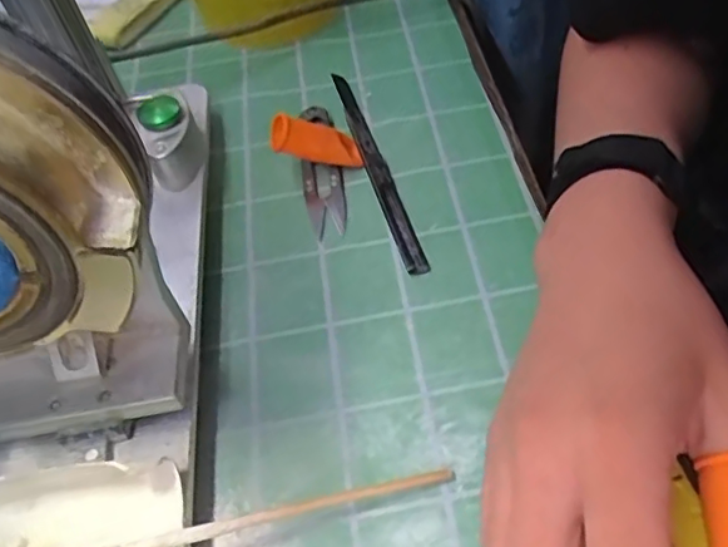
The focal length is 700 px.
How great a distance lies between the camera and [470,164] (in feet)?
1.30

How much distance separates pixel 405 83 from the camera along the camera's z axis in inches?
17.78

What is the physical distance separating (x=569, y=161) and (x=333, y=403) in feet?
0.49

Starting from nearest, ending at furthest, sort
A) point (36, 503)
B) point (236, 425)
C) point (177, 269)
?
point (36, 503) → point (236, 425) → point (177, 269)

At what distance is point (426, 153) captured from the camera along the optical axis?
402 mm

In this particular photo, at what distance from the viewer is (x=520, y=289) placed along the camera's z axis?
34.0 centimetres

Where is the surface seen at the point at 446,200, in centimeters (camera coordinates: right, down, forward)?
(4.5, -4.0, 38.1)

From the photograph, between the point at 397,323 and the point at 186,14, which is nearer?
the point at 397,323

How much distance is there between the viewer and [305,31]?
482mm

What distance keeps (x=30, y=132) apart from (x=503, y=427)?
0.17m

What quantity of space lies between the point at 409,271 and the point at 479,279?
35mm

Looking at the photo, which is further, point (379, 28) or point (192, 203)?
point (379, 28)

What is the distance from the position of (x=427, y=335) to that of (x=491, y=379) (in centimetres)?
3.8

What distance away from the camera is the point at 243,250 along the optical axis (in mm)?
382

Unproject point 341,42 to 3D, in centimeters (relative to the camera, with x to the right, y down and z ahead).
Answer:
(-1.5, -15.8, 48.2)

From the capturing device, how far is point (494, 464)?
0.752ft

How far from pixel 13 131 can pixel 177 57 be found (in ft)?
1.01

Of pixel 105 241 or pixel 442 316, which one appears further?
pixel 442 316

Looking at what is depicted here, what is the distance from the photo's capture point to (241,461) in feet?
1.01

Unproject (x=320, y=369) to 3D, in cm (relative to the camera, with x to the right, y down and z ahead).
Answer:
(-2.0, 4.5, 32.9)

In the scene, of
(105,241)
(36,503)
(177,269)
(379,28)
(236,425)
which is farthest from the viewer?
(379,28)

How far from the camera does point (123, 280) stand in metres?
0.21
